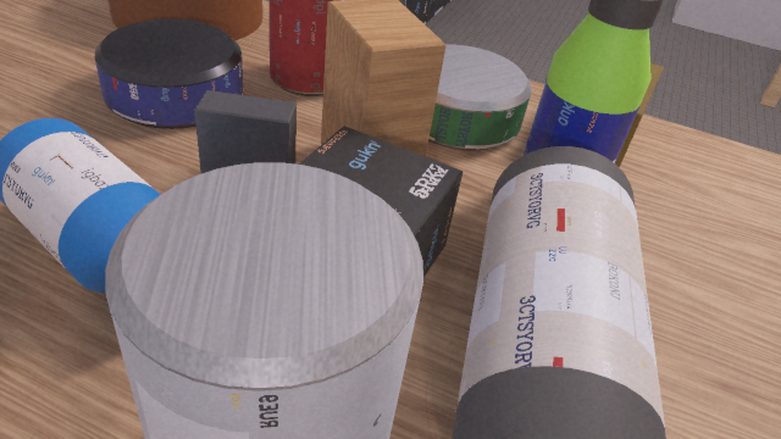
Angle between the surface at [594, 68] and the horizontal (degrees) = 67
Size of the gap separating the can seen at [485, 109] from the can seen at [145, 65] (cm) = 10.0
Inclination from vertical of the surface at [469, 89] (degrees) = 90
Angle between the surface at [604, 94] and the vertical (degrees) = 1
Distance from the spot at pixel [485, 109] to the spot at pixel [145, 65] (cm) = 19.8
